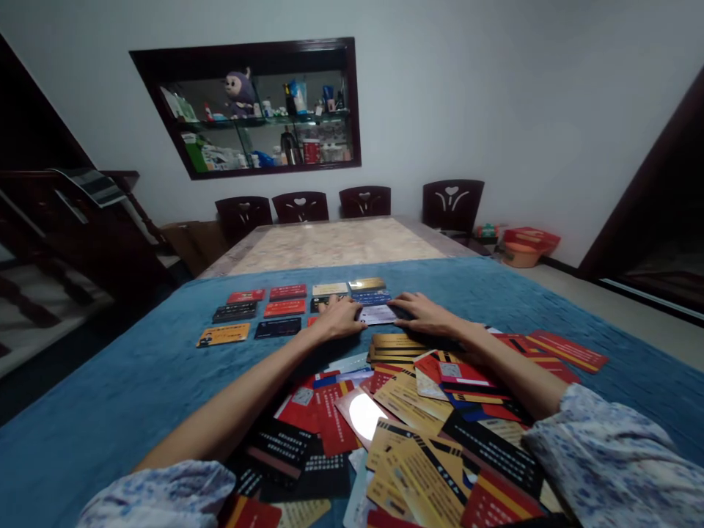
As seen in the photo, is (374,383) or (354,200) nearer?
(374,383)

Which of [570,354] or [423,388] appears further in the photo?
[570,354]

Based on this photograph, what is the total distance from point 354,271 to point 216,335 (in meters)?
0.399

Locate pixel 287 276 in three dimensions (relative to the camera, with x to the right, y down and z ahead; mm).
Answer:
(-192, 47, 676)

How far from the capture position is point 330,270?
69.2 cm

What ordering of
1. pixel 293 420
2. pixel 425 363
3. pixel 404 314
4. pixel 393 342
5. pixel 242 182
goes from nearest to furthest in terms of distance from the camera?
pixel 293 420 < pixel 425 363 < pixel 393 342 < pixel 404 314 < pixel 242 182

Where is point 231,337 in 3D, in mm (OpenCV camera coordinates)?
(-229, 184, 424)

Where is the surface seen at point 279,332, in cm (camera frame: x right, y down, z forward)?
(-13.9, 17.3, 43.0)

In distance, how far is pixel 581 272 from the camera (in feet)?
6.309

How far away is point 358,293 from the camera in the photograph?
545 millimetres

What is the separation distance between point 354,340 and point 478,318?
9.57 inches

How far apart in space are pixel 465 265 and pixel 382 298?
0.321 m

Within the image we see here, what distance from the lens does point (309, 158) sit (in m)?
1.691

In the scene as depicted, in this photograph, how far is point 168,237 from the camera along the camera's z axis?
196.4 centimetres

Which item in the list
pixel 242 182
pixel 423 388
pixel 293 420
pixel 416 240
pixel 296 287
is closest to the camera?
pixel 293 420

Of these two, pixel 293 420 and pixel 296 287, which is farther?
pixel 296 287

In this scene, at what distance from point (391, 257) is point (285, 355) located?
1.846ft

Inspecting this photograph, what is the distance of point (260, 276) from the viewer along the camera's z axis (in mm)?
688

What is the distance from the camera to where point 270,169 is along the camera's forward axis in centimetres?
180.9

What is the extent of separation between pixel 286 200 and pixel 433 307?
5.648 ft

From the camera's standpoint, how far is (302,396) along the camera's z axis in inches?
11.92

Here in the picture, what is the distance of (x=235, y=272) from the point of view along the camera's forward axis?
29.57 inches

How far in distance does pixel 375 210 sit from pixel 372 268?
1.324 metres
